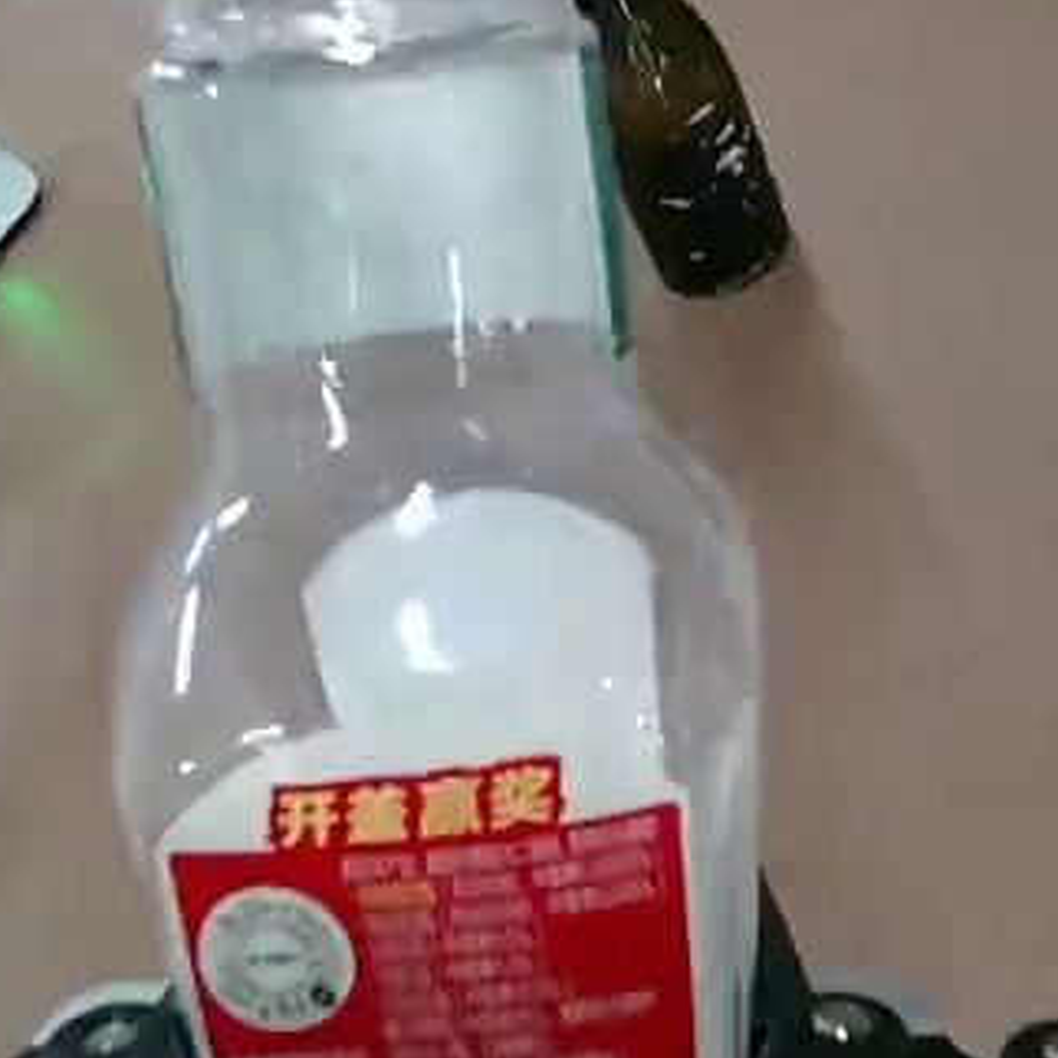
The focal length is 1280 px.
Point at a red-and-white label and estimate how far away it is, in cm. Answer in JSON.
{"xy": [448, 964], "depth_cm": 10.1}
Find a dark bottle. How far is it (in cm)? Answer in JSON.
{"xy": [698, 185], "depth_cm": 70.2}
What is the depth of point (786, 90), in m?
0.859
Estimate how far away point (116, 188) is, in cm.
114.6
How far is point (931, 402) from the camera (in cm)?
65.3
